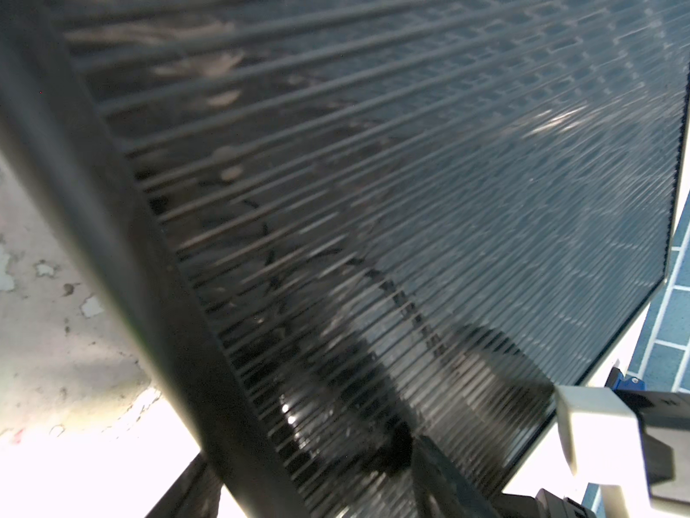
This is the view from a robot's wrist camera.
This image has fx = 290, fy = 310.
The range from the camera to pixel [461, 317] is 10 centimetres.
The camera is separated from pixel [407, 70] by 7 centimetres.
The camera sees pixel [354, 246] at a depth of 7 centimetres.
